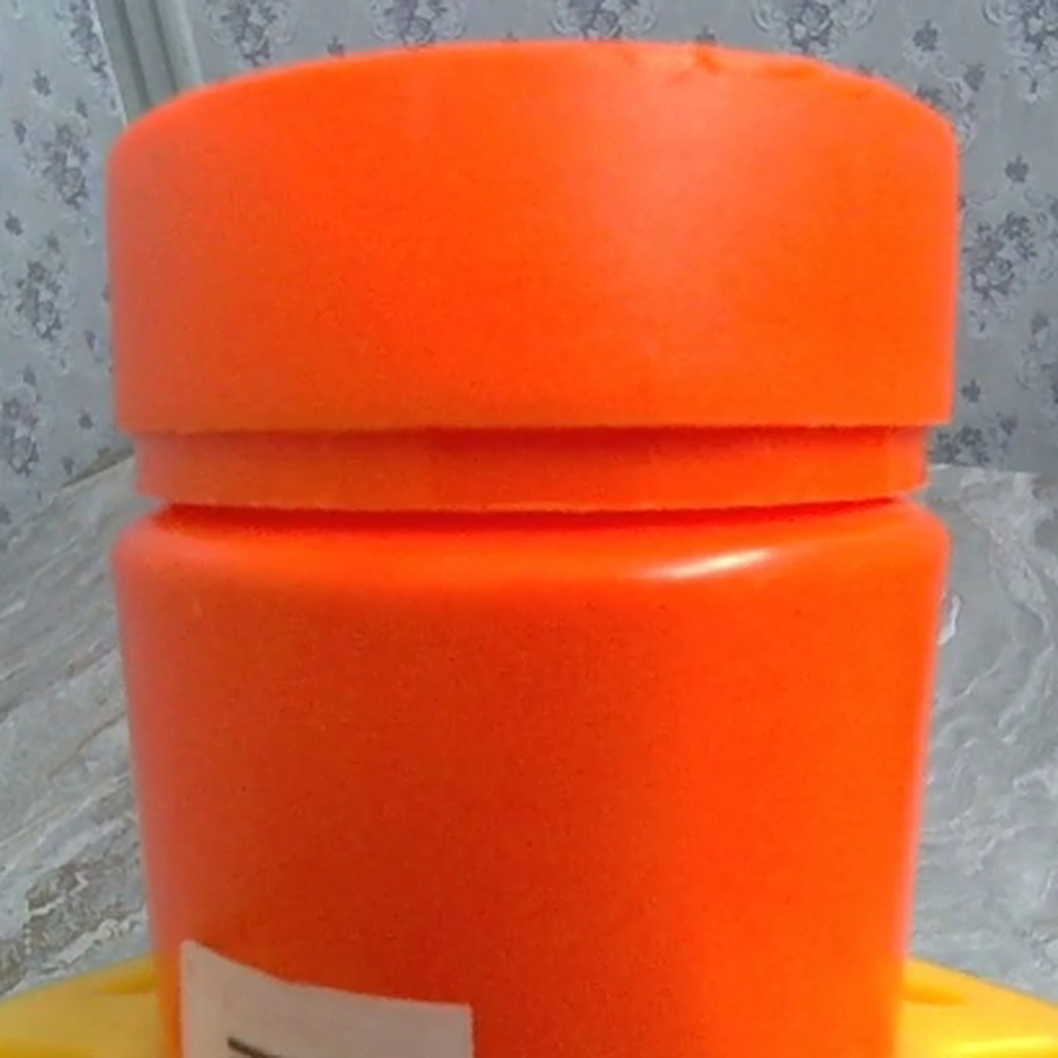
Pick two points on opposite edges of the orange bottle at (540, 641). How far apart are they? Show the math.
Actual span ≈ 4.4 cm
Endpoints: (122, 641), (935, 641)
Apparent span = 935 - 122 = 813 px
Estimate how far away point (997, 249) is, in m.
0.569
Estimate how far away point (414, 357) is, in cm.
4.4
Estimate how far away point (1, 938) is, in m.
0.372
